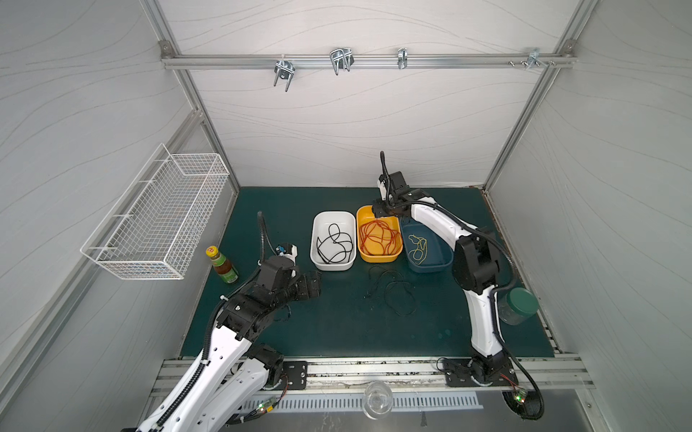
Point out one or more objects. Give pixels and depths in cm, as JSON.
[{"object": "tangled cable pile", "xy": [389, 284], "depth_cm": 91.9}, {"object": "clear glass cup front", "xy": [377, 399], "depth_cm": 64.8}, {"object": "white plastic bin", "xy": [333, 243], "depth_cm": 102.0}, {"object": "white wire basket", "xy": [149, 226], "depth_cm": 68.6}, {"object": "white vent grille strip", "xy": [341, 402], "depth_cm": 71.1}, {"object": "sauce bottle yellow cap", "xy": [224, 269], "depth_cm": 85.3}]
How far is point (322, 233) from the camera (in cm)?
105.8
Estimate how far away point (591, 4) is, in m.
0.723
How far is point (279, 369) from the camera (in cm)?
66.5
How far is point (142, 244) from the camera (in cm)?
65.8
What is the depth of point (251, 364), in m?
0.625
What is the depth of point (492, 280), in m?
0.593
